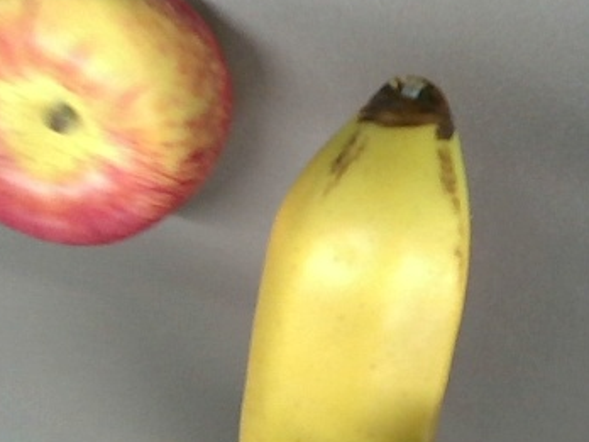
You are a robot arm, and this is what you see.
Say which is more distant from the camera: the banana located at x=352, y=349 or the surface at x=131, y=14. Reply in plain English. Measured from the camera, the farther of the banana located at x=352, y=349 and the surface at x=131, y=14 is the surface at x=131, y=14.
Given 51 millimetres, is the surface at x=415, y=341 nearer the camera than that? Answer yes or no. no
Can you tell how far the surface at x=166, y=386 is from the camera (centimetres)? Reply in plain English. Measured from the camera, the surface at x=166, y=386 is 26.6 centimetres away.
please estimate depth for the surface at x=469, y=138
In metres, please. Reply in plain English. From the lens, the surface at x=469, y=138 is about 0.214 metres away.
